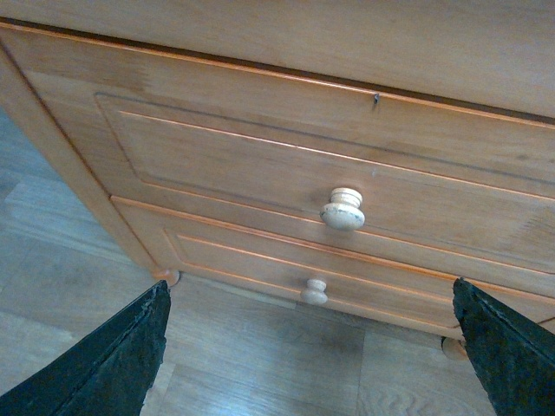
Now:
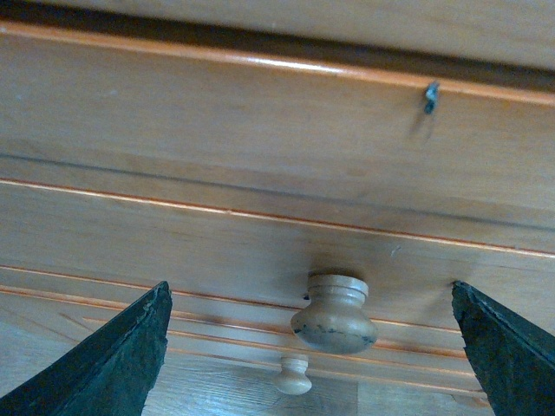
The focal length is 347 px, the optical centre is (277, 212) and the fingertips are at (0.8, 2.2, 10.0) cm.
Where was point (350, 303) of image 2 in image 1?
[352, 203]
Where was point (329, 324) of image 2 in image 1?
[339, 207]
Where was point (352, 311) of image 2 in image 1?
[351, 204]
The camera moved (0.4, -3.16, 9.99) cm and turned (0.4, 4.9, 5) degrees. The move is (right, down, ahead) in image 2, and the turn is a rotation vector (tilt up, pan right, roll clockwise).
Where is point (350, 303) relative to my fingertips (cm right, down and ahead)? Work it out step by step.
Match in image 1: (352, 203)
Lens distortion: small
Without the rotation = (352, 203) rotated by (-0.4, -4.9, -5) degrees = (321, 200)
Disparity in y = 200 - 303 = -103 px
Pixels from centre = 200 - 212 = -12 px
Depth = (focal length * move down - pixels from centre * move ahead) / disparity = (347 * (-3.16) - (-12) * 9.99) / (-103) = (-1096.52 - (-119.88)) / (-103) = -976.64 / (-103) = 9.5 cm
Right of the camera = (x - centre x) * depth / focal length = (350 - 277) * 9.5 / 347 = 2.0 cm
Down from the camera = (y - centre y) * depth / focal length = (303 - 212) * 9.5 / 347 = 2.5 cm
From the fingertips = (right, down, depth) - fingertips = (2.0, 2.5, 9.5) - (0.8, 2.2, 10.0) = (1.2, 0.3, -0.5) cm
Would the fingertips close on that exact spot? yes
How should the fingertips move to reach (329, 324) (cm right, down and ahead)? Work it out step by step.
Match in image 1: (339, 207)
Lens distortion: small
Without the rotation = (339, 207) rotated by (-0.4, -4.9, -5) degrees = (308, 205)
Disparity in y = 205 - 324 = -119 px
Pixels from centre = 205 - 212 = -7 px
Depth = (focal length * move down - pixels from centre * move ahead) / disparity = (347 * (-3.16) - (-7) * 9.99) / (-119) = (-1096.52 - (-69.93)) / (-119) = -1026.59 / (-119) = 8.6 cm
Right of the camera = (x - centre x) * depth / focal length = (329 - 277) * 8.6 / 347 = 1.3 cm
Down from the camera = (y - centre y) * depth / focal length = (324 - 212) * 8.6 / 347 = 2.8 cm
From the fingertips = (right, down, depth) - fingertips = (1.3, 2.8, 8.6) - (0.8, 2.2, 10.0) = (0.5, 0.6, -1.4) cm
Would the fingertips close on that exact spot? yes
